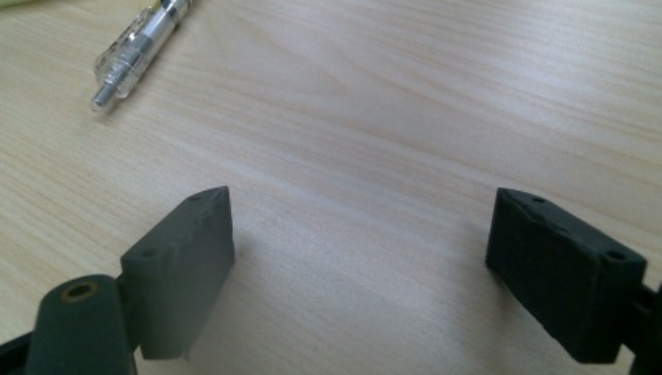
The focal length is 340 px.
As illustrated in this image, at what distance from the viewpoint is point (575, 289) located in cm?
6.2

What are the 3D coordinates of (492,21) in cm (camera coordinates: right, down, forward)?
(7.6, -7.7, 15.7)

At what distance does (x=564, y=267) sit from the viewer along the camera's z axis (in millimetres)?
65

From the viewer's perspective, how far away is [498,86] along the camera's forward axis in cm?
13.7

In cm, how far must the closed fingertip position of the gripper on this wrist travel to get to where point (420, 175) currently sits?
2.5

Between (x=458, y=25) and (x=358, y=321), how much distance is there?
13.7 centimetres

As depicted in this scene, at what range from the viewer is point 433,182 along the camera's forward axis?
11.6 cm

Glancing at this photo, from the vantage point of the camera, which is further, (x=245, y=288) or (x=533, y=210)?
(x=245, y=288)

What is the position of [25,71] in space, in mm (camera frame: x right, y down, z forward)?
(-129, -49, 143)

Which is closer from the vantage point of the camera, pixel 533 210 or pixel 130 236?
pixel 533 210

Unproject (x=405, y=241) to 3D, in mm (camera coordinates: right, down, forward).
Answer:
(23, 17, 105)

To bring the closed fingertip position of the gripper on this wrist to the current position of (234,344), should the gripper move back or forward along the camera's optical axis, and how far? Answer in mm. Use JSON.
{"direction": "back", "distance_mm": 21}

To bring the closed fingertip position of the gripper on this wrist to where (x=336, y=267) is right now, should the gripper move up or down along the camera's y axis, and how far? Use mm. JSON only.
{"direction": "down", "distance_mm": 18}

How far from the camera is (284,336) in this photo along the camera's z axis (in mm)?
92

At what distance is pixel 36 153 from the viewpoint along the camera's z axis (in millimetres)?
122

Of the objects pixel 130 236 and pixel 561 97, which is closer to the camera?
pixel 130 236

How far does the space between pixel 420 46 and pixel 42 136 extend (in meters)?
0.155

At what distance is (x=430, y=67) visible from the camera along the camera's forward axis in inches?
5.61

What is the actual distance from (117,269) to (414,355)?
89mm

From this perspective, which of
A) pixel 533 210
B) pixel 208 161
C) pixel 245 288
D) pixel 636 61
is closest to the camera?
pixel 533 210

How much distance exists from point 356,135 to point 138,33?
3.95 inches

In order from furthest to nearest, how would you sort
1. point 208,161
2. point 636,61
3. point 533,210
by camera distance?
1. point 636,61
2. point 208,161
3. point 533,210

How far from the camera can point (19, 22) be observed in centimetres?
15.9

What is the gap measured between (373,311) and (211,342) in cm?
4.5

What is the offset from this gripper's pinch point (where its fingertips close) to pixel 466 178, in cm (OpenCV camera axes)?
(3.8, -0.9, 0.4)

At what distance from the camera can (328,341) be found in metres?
0.091

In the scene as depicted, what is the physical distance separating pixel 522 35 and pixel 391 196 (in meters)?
0.105
